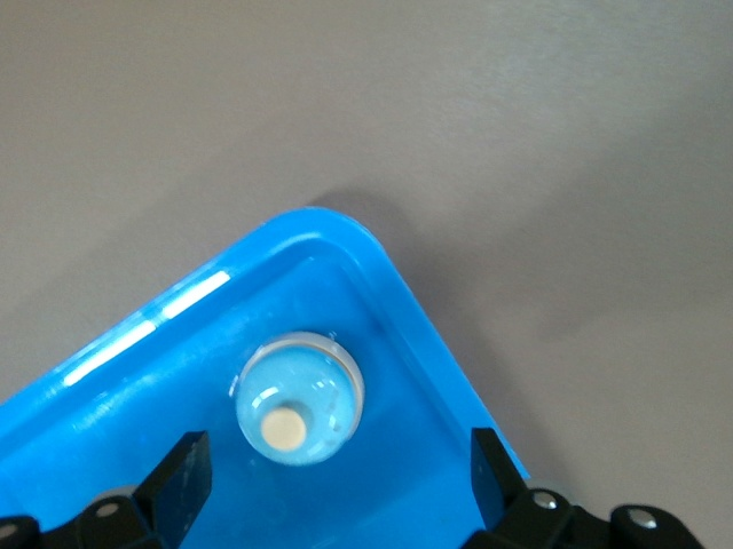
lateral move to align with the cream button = Left by 0.027 m
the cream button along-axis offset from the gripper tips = 0.031 m
